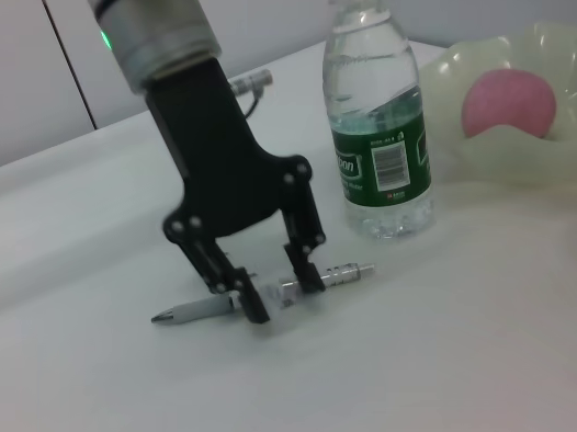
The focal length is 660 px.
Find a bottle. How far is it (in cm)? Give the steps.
Location: (373, 128)
Edges: (326, 106), (420, 93)
Apparent size = sqrt((420 - 326)^2 + (106 - 93)^2) = 95 px
Real size: about 5.8 cm
Depth = focal length * real size / apparent size = 660 * 5.8 / 95 = 40.3 cm
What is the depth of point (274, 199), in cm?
35.6
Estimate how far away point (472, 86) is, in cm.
50.8
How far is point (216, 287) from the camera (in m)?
0.372
